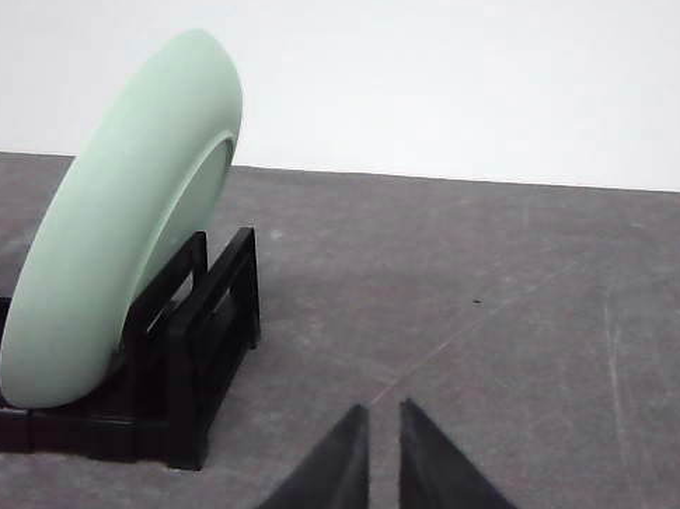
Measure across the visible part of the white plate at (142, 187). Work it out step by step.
Real size ≈ 17.5 cm
Opposite edges: (4, 395), (228, 58)
Size in the image = √((228 − 4)² + (395 − 58)²) = 405 px
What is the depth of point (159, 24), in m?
0.68
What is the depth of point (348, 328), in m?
0.42
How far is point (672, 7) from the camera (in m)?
0.64
